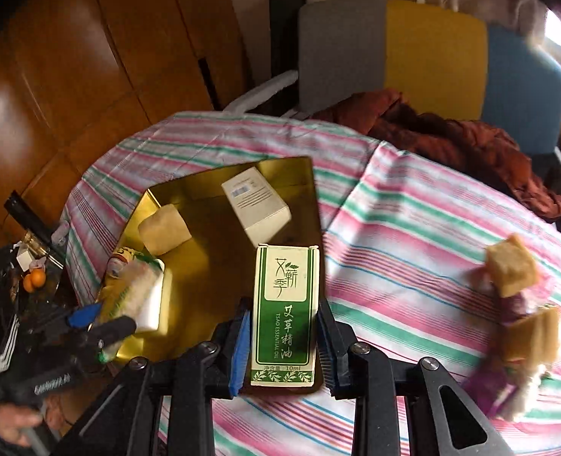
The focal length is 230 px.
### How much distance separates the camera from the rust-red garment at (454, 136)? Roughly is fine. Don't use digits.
thirty-seven centimetres

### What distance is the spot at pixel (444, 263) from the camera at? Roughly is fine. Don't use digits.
twenty-three centimetres

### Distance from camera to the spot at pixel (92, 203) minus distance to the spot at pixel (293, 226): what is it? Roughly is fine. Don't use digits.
twenty centimetres

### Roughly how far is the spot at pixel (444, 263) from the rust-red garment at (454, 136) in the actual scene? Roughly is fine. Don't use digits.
thirty-three centimetres

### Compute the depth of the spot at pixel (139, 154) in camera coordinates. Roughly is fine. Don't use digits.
fifty-nine centimetres

